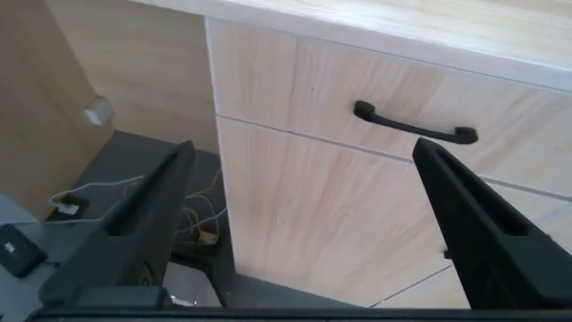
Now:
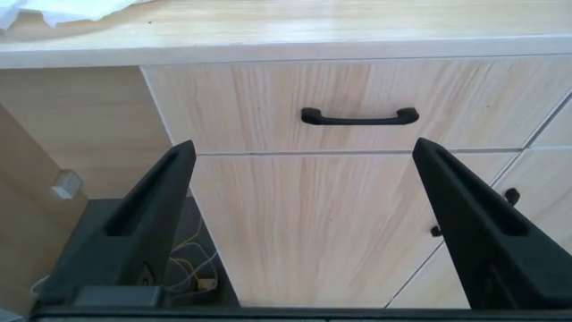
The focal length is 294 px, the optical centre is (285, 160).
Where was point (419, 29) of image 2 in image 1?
[513, 47]
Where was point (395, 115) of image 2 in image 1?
[452, 132]
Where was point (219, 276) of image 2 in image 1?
[221, 234]
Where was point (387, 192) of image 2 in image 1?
[413, 204]
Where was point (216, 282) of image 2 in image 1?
[217, 238]
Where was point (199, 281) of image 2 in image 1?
[201, 233]
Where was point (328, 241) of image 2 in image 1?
[338, 233]
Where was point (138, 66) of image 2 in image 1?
[203, 17]
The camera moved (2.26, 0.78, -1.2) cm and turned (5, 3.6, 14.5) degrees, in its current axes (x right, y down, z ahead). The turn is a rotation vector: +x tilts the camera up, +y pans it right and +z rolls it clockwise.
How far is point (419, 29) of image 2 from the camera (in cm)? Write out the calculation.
Match in image 1: (513, 47)
Lens distortion: small
Without the rotation = (513, 47) rotated by (-5, -3.6, -14.5) degrees = (448, 33)
Parallax in x = 448 - 419 = 29 px
Pixels from centre = 448 - 285 = 163 px
Depth = (focal length * move right - pixels from centre * move ahead) / parallax = (294 * 2.26 - 163 * (-1.2)) / 29 = (664.44 - (-195.6)) / 29 = 860.04 / 29 = 29.7 cm
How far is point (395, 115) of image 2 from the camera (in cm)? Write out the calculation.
Match in image 1: (452, 132)
Lens distortion: small
Without the rotation = (452, 132) rotated by (-5, -3.6, -14.5) degrees = (419, 121)
Parallax in x = 419 - 395 = 24 px
Pixels from centre = 419 - 285 = 134 px
Depth = (focal length * move right - pixels from centre * move ahead) / parallax = (294 * 2.26 - 134 * (-1.2)) / 24 = (664.44 - (-160.8)) / 24 = 825.24 / 24 = 34.4 cm
